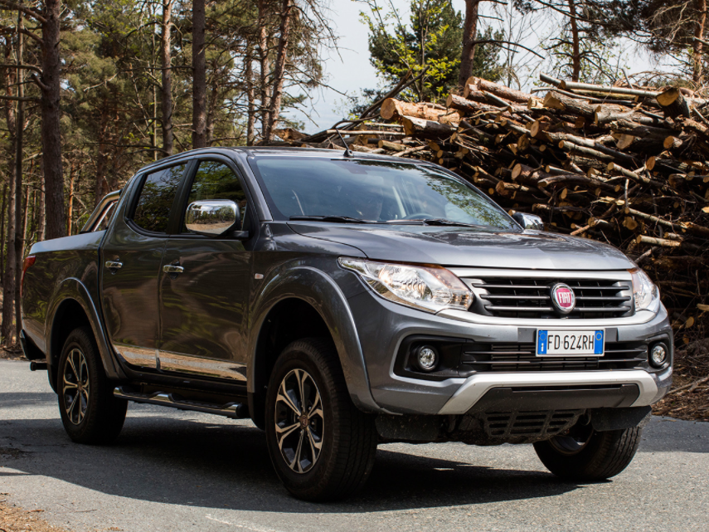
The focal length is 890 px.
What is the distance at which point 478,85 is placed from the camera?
13.4 meters

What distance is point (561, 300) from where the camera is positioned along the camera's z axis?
4.35m

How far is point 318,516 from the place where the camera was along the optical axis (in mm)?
4370

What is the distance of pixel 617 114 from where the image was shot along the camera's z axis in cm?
1125

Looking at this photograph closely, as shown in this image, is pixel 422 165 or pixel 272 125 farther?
pixel 272 125

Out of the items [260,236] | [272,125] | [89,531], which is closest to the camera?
[89,531]

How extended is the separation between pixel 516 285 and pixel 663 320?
101 centimetres

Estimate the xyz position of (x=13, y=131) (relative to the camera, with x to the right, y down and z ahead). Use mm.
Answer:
(-13744, -5418, 36065)

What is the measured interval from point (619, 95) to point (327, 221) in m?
8.29

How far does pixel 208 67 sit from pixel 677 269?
15.7 meters

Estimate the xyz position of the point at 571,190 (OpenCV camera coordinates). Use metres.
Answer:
(2.86, -0.99, 11.67)

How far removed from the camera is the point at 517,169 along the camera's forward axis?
11730 mm

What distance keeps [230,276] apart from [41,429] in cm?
331

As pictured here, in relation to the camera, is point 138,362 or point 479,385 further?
point 138,362

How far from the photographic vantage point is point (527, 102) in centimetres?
1230

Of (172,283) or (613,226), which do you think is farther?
(613,226)

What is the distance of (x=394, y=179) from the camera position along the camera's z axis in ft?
19.2

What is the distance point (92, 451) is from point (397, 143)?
29.3 ft

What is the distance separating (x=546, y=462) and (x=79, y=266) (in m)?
3.89

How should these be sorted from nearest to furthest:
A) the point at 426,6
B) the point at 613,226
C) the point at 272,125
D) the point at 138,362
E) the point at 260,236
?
the point at 260,236, the point at 138,362, the point at 613,226, the point at 272,125, the point at 426,6

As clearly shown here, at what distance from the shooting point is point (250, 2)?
68.5ft

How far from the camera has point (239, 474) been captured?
18.5ft

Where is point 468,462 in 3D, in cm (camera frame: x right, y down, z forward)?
(79, 137, 618)
